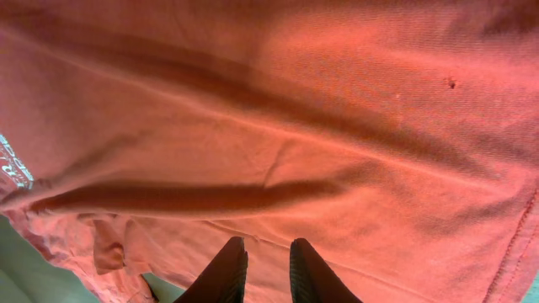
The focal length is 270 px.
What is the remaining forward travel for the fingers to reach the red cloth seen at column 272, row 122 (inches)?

3.6

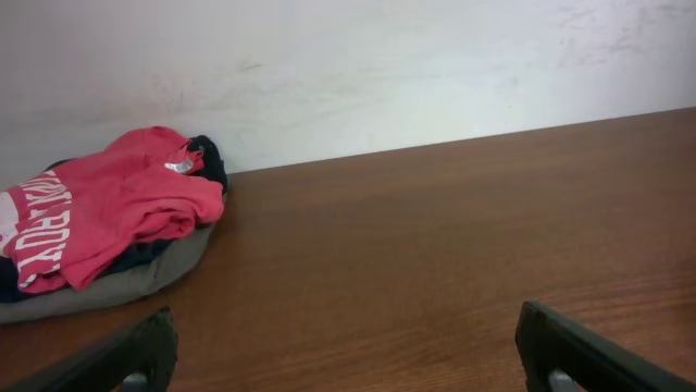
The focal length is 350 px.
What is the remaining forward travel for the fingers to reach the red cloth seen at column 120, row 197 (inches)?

11.4

